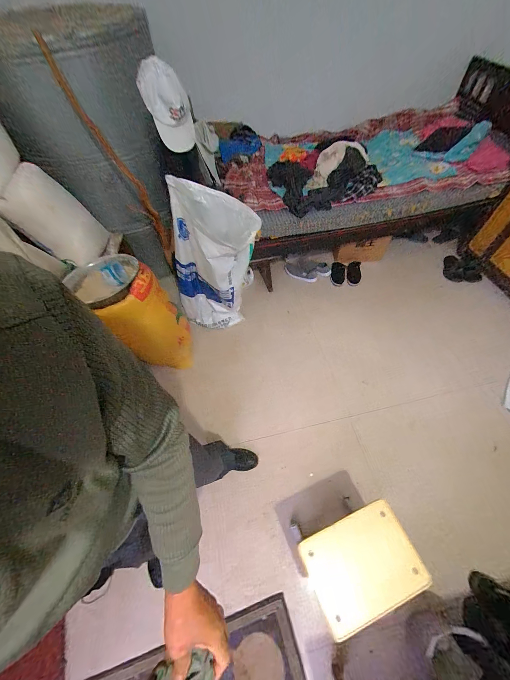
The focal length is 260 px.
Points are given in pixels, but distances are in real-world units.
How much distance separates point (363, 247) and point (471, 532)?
182.7 cm

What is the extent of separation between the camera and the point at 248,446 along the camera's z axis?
4.612 feet

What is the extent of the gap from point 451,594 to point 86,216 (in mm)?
2592

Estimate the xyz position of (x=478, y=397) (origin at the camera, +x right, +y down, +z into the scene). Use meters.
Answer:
(1.355, 0.353, 1.544)

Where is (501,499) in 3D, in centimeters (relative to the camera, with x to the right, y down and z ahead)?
(115.7, 75.1, 119.1)

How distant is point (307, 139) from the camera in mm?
2297

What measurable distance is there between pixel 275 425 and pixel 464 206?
1983mm

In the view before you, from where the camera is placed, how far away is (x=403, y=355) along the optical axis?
175.7 centimetres

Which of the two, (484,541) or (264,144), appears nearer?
(484,541)

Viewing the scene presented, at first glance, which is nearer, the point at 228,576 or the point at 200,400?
the point at 228,576

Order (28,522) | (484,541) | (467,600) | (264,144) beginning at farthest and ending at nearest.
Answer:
(264,144) > (484,541) > (467,600) > (28,522)

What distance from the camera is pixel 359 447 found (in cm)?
138.0

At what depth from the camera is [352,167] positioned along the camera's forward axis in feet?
6.10

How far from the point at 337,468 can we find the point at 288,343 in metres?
0.87

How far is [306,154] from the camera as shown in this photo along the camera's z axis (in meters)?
2.19

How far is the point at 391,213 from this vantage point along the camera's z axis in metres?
1.76

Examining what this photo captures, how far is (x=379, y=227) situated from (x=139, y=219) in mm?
1615

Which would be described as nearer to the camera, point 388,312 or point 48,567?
point 48,567

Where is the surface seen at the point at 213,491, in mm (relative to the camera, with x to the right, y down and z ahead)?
(-214, 776, 1298)

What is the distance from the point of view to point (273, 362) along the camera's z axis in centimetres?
179.6

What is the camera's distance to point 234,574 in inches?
43.23

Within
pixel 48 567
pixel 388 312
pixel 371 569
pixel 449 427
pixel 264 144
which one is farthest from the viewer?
pixel 264 144

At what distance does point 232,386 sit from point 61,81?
63.81 inches
